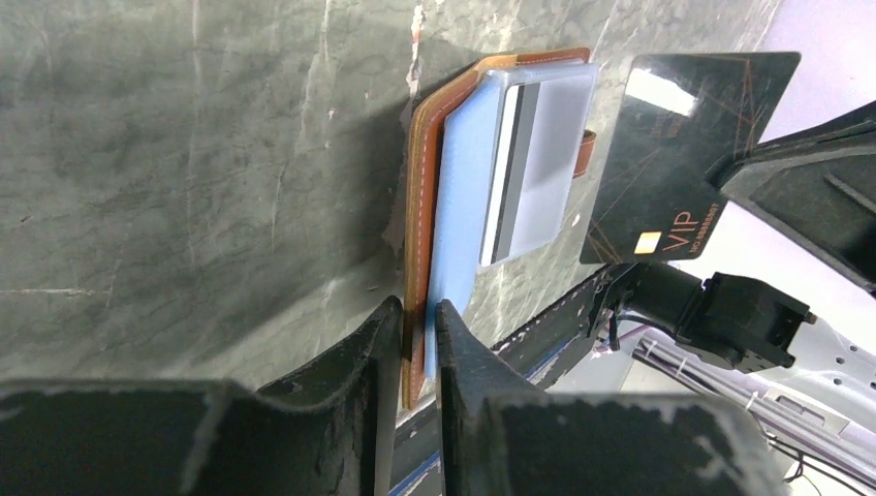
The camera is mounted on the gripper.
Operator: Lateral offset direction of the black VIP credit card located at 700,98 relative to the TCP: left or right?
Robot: Right
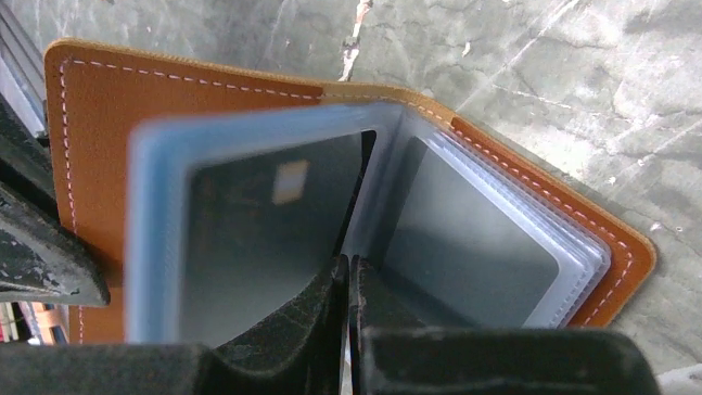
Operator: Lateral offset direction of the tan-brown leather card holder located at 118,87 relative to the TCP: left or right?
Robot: Left
